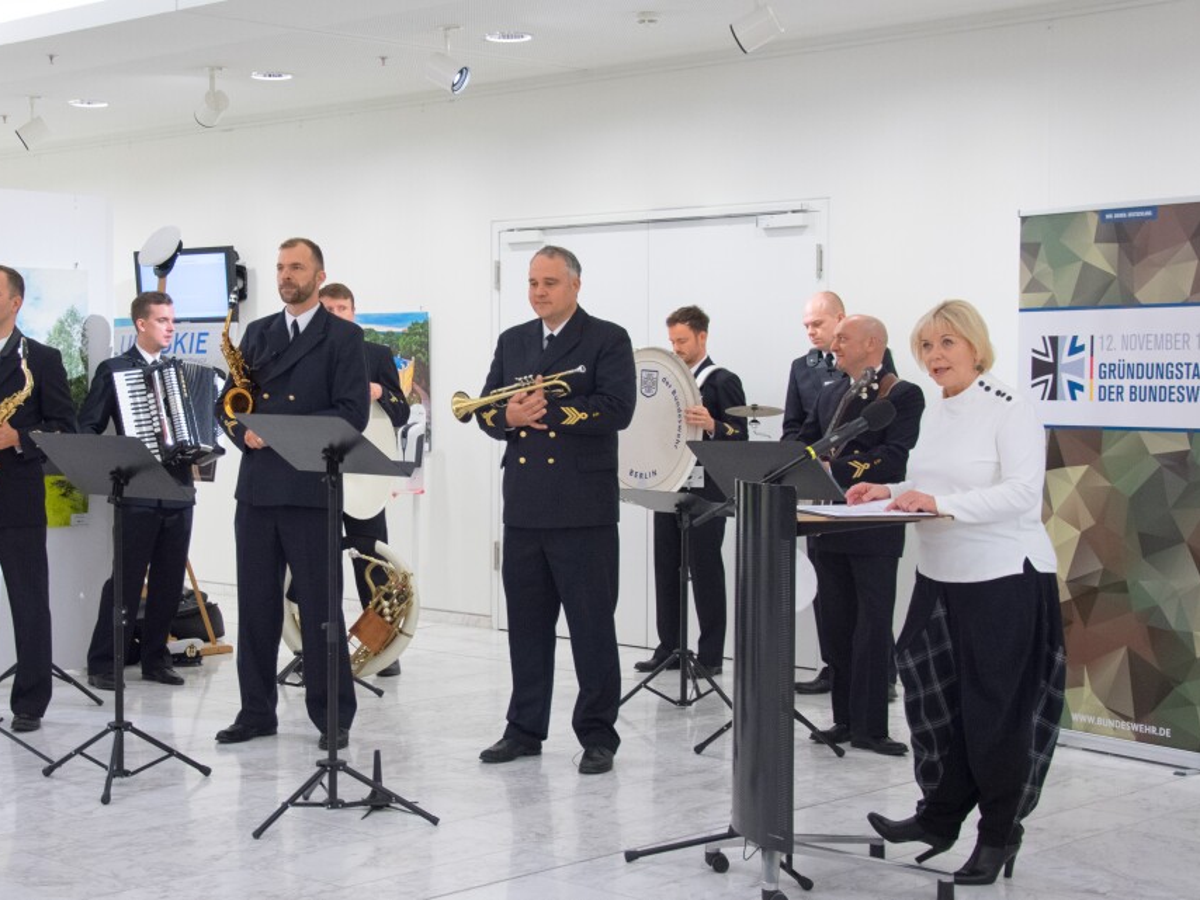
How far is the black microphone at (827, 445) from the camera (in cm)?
399.2
